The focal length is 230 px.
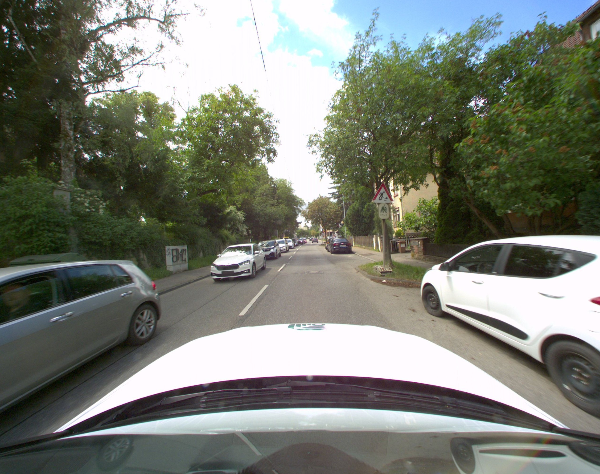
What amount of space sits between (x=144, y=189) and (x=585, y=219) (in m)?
17.2

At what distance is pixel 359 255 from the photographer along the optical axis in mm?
18126

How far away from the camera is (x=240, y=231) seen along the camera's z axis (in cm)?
3395

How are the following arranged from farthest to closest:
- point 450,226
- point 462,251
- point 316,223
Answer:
1. point 316,223
2. point 450,226
3. point 462,251

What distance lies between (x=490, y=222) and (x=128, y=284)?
10.4 m

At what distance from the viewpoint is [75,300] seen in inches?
109

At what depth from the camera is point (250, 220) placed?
39770 millimetres

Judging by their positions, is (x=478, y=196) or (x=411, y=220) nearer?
(x=478, y=196)

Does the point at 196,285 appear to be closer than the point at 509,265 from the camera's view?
No

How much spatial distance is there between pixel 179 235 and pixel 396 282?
623 inches

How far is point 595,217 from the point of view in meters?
4.23

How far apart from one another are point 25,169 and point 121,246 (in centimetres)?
599

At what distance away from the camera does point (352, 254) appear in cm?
1966

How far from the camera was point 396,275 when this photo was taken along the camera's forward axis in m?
7.53

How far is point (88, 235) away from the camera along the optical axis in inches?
368

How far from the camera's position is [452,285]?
3693 mm

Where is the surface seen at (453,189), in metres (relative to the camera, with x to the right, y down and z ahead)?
(4.43, -1.34, 6.50)

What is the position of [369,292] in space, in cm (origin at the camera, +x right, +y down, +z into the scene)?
(190, 150, 620)

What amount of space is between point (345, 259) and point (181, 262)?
32.8 feet

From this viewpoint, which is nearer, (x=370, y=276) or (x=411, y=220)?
(x=370, y=276)

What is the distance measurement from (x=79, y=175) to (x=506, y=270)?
52.2 feet

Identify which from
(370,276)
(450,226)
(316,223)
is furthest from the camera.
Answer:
(316,223)

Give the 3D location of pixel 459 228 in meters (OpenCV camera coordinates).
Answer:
(7.06, -0.37, 9.98)
